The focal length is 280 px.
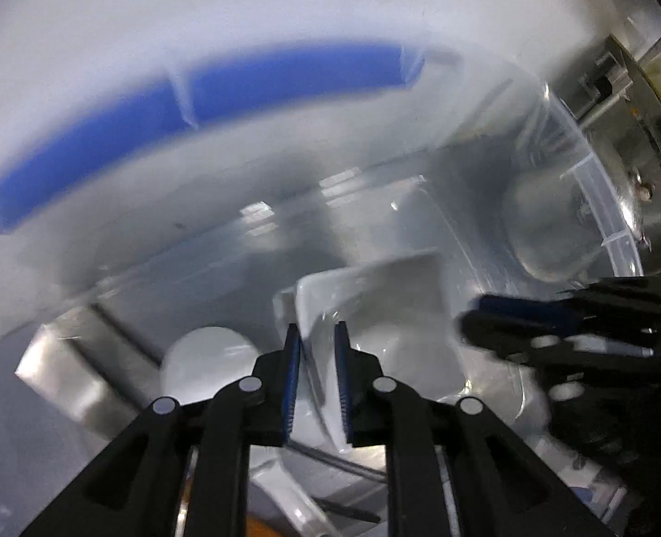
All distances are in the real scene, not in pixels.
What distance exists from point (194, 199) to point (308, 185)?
0.09 m

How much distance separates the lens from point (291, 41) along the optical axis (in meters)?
0.10

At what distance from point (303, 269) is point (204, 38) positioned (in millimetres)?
162

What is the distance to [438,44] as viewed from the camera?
0.14 metres

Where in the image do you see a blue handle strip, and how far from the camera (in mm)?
(208, 106), 121 mm

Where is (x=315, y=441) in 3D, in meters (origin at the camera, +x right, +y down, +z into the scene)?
(-0.009, 0.123, 0.173)

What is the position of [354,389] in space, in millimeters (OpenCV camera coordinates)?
(8, 36, 80)

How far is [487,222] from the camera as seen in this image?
0.852ft

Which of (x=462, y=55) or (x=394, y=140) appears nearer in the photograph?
(x=462, y=55)

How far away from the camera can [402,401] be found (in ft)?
0.23

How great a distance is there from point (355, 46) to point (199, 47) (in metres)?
0.09

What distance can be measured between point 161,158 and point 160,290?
9.4cm

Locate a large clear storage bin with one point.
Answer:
(611, 226)

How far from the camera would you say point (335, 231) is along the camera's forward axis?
220 millimetres

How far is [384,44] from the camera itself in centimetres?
12.9

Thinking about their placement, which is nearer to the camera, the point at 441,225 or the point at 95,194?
the point at 95,194

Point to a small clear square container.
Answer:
(382, 299)

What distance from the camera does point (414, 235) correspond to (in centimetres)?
23.5

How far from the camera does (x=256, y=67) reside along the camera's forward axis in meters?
0.11

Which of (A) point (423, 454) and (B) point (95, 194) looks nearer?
(A) point (423, 454)
